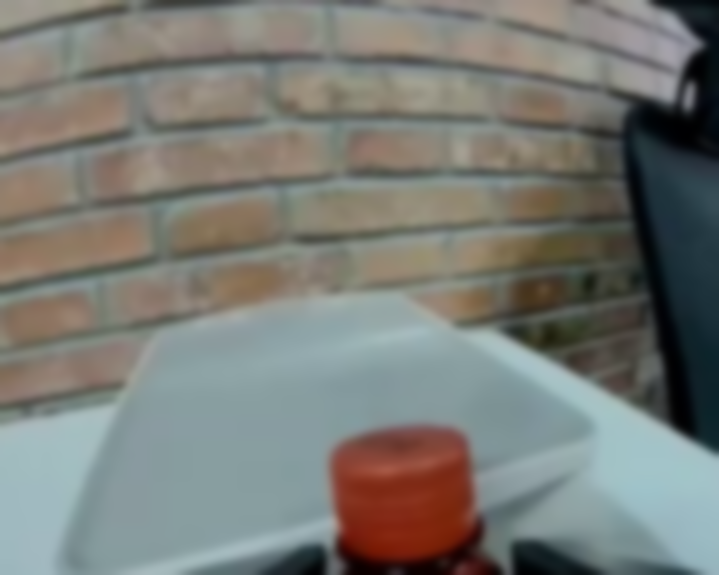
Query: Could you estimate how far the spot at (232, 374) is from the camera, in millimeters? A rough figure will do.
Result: about 221 mm
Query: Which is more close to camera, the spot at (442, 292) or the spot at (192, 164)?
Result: the spot at (192, 164)
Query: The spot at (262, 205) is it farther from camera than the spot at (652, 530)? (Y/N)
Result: Y
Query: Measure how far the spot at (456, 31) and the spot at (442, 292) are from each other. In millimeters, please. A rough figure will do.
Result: about 289 mm
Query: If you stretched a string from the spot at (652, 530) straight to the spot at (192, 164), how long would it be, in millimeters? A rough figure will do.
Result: about 439 mm
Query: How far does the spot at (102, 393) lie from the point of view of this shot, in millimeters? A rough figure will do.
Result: about 377 mm
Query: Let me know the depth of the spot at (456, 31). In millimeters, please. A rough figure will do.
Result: about 406 mm
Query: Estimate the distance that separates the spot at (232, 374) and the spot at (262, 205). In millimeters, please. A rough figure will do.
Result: about 213 mm
